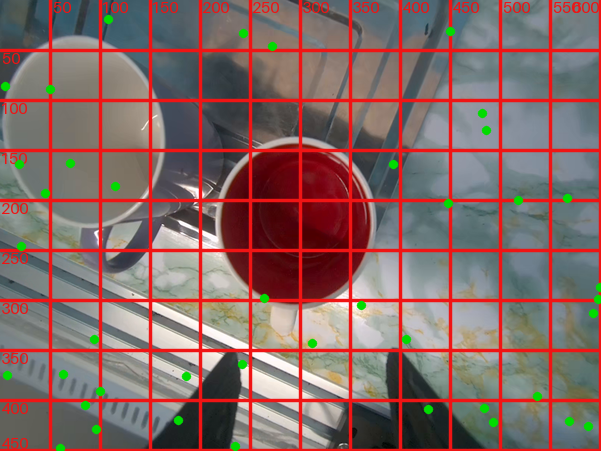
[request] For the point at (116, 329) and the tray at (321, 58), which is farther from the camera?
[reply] The point at (116, 329).
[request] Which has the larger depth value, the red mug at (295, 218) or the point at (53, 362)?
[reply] The point at (53, 362).
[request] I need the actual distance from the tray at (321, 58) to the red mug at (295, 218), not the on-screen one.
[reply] Approximately 12 cm.
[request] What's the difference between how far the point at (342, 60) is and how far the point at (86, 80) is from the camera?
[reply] Approximately 4 cm.
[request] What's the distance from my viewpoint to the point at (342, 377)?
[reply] Approximately 23 cm.
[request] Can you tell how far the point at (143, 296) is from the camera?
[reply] Approximately 24 cm.
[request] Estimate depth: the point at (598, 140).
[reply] Approximately 18 cm.
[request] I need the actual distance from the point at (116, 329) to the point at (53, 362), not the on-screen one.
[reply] Approximately 7 cm.
